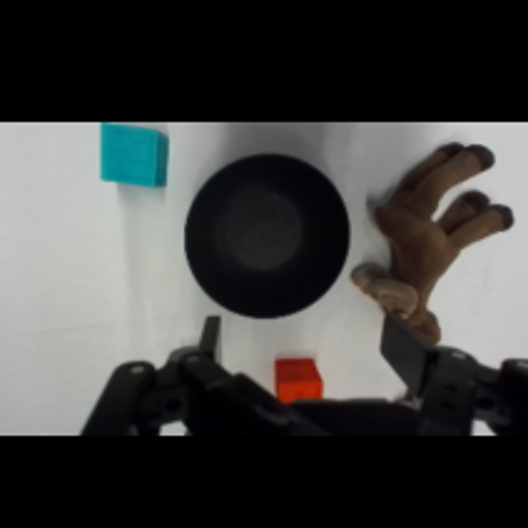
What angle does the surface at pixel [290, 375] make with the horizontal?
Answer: 87°.
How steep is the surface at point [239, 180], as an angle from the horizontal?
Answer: 68°.
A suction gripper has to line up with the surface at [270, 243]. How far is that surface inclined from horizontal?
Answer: 1°.
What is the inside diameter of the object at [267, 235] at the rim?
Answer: 7in.
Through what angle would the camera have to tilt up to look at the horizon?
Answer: 77°.
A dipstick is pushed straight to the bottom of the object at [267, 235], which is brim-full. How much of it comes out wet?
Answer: 2in.
